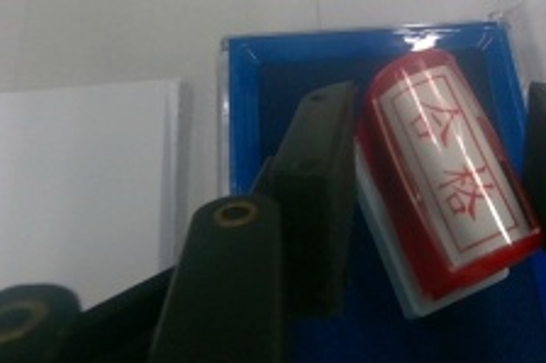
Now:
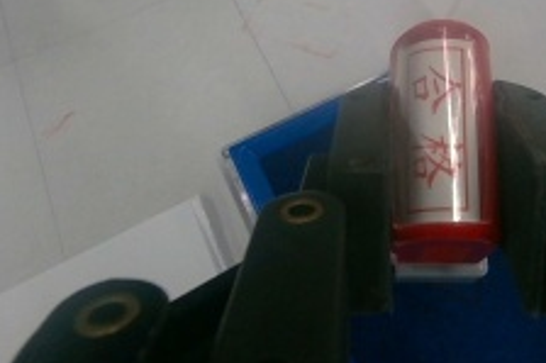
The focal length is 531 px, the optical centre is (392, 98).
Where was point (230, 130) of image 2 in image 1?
[242, 21]
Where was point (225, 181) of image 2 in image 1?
[214, 74]
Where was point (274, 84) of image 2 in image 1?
out of view
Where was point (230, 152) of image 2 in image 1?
[229, 44]
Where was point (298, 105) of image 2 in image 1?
[328, 25]
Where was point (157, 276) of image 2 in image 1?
[98, 147]
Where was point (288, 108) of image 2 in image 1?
[317, 23]
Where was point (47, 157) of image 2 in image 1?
out of view
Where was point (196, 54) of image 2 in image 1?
out of view
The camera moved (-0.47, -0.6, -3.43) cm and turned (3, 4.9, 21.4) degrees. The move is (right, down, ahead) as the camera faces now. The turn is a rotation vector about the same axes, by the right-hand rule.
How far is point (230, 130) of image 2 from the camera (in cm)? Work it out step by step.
Same point in image 1: (242, 21)
Lens distortion: small
Corrected for the turn = (242, 21) rotated by (-3, -4.9, -21.4) degrees = (180, 117)
Shift in x = 180 - 230 = -50 px
Pixels from centre = 180 - 392 = -212 px
Depth = (focal length * move right - pixels from centre * move ahead) / shift = (531 * (-0.47) - (-212) * (-3.43)) / (-50) = (-249.57 - 727.16) / (-50) = -976.73 / (-50) = 19.5 cm
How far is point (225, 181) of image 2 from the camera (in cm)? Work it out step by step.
Same point in image 1: (214, 74)
Lens distortion: small
Corrected for the turn = (214, 74) rotated by (-3, -4.9, -21.4) degrees = (171, 178)
Shift in x = 171 - 225 = -54 px
Pixels from centre = 171 - 392 = -221 px
Depth = (focal length * move right - pixels from centre * move ahead) / shift = (531 * (-0.47) - (-221) * (-3.43)) / (-54) = (-249.57 - 758.03) / (-54) = -1007.6 / (-54) = 18.7 cm
